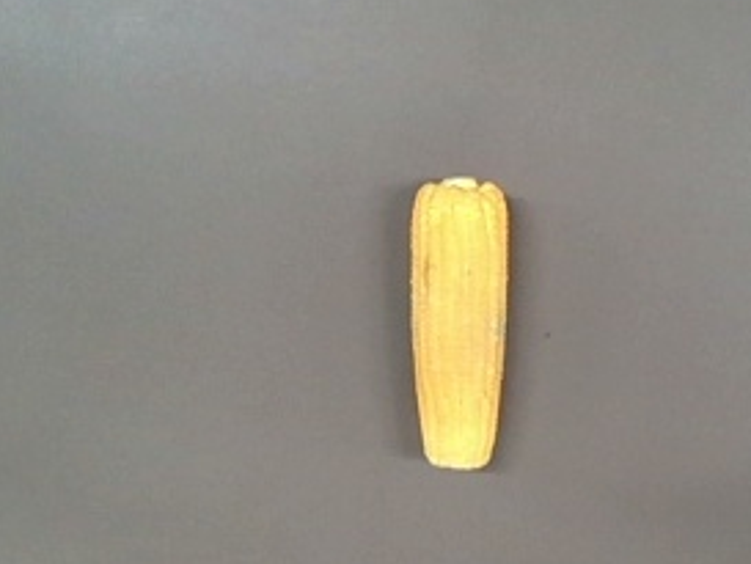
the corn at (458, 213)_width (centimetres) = 4.9
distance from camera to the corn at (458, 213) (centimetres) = 54.6
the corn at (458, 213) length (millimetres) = 155
